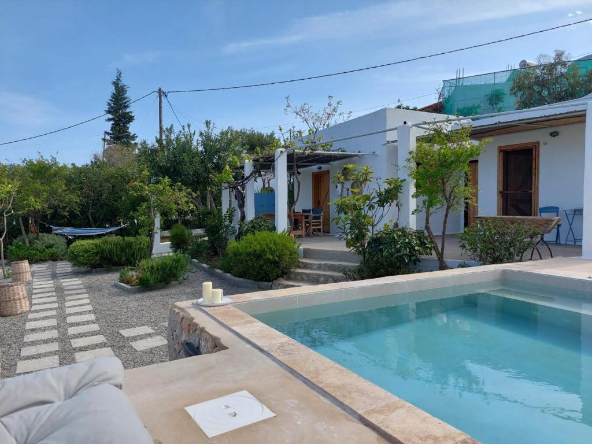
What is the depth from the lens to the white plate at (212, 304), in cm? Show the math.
Edges: (195, 303), (232, 300)
True span parallel to the image plane ≈ 33.6 cm
Span in the image = √((232 - 195)² + (303 - 300)²) = 37 px
Focal length ≈ 420 px
Distance = focal length · true span / span in the image = 420 · 33.6 / 37 = 381.4 cm
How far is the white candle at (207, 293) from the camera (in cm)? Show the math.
Edges: (207, 281), (207, 302)
True span parallel to the image plane ≈ 19.4 cm
Span in the image = 302 - 281 = 21 px
Distance = focal length · true span / span in the image = 420 · 19.4 / 21 = 388.0 cm
